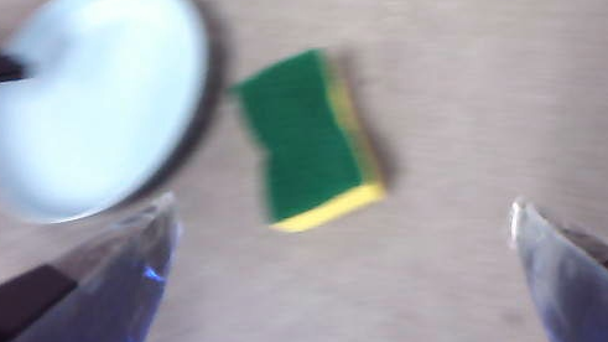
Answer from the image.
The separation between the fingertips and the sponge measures 0.19 metres.
